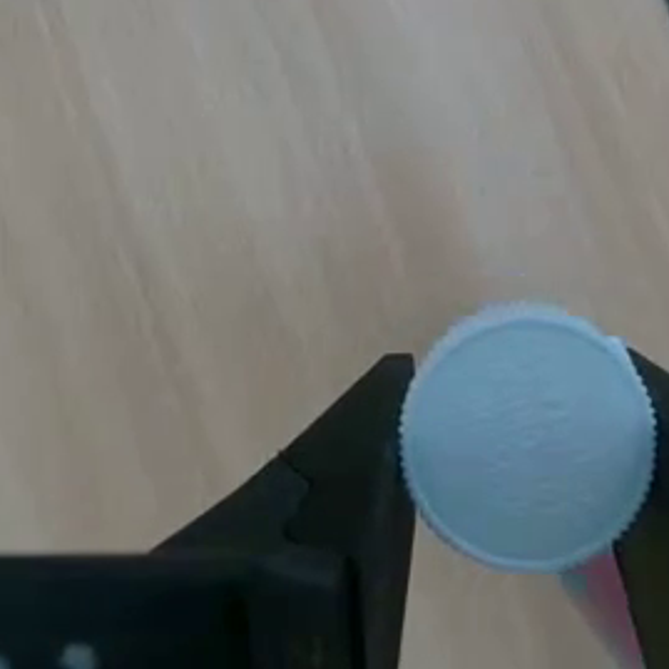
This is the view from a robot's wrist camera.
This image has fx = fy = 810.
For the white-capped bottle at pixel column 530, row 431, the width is 1 inch.
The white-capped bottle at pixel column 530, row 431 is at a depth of 3 inches.
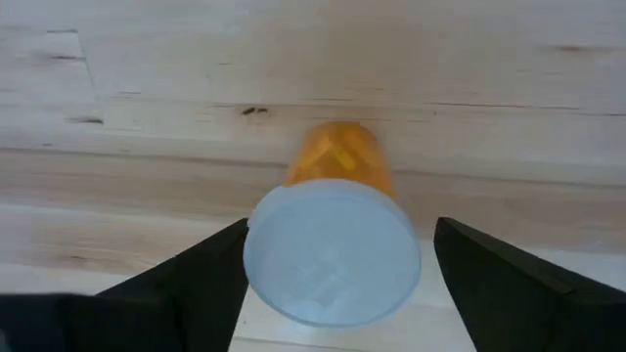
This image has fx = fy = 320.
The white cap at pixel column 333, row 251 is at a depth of 3 inches.
